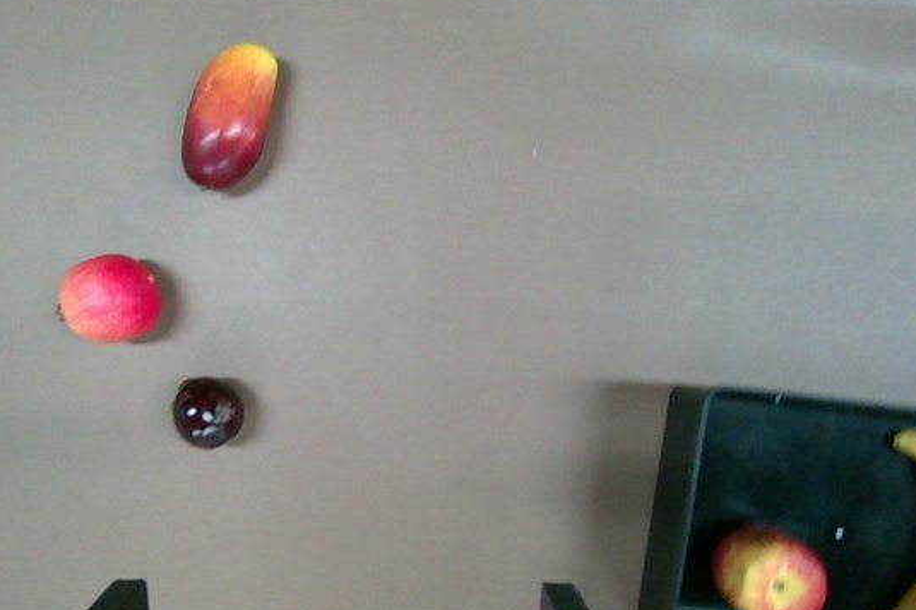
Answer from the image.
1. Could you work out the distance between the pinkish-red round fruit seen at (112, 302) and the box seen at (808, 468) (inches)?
Roughly 23.1 inches.
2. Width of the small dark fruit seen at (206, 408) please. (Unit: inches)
Roughly 2.2 inches.
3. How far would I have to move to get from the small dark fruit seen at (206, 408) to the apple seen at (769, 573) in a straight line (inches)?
Roughly 17.8 inches.
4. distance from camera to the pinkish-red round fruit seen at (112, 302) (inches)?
Roughly 21.2 inches.
